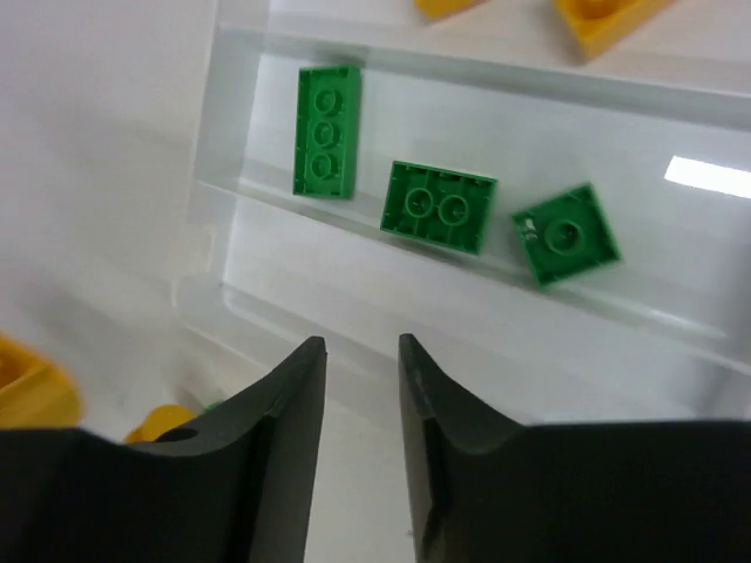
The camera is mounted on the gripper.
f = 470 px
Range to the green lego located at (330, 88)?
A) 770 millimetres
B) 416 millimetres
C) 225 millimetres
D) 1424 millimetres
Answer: C
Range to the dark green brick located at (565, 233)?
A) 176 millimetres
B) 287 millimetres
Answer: A
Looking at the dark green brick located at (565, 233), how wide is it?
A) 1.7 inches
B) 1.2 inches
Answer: B
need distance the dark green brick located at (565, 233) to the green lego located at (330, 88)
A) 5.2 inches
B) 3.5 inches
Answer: A
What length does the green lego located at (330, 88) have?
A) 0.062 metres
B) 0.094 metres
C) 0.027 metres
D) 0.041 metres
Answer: A
